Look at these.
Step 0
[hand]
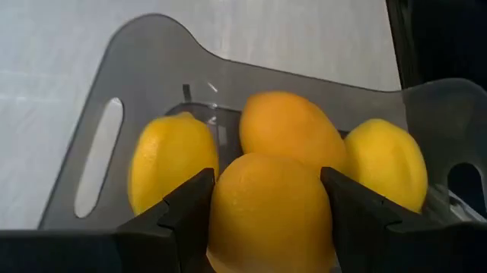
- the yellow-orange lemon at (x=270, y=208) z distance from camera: 79 mm.
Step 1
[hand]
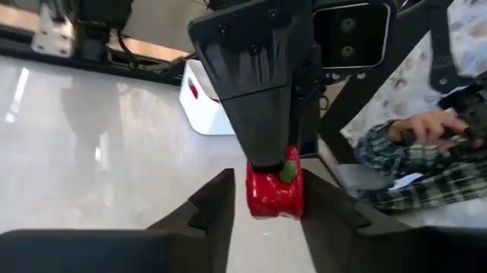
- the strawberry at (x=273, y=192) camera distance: 92 mm.
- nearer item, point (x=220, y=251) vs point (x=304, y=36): Point (x=220, y=251).
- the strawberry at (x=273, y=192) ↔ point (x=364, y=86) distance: 2303 mm.
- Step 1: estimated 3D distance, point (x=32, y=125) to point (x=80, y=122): 54 mm.
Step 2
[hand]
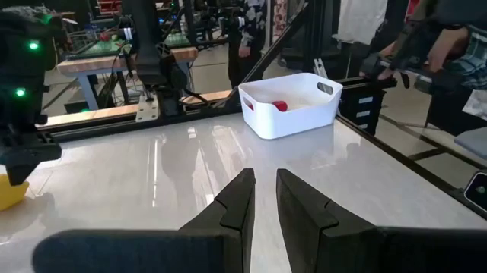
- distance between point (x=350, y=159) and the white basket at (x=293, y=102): 233 mm.
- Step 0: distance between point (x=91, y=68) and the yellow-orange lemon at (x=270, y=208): 188 mm.
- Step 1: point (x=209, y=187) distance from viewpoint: 83 mm.
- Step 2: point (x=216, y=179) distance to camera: 393 mm.
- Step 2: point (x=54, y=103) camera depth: 3152 mm.
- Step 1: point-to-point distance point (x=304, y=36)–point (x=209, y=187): 90 mm.
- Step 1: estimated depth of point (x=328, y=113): 2394 mm.
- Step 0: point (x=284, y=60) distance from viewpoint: 220 mm.
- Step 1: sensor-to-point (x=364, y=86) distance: 2104 mm.
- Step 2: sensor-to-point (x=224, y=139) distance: 504 mm.
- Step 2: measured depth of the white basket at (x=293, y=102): 608 mm.
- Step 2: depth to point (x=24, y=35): 269 mm.
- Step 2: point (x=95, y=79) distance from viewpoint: 1581 mm.
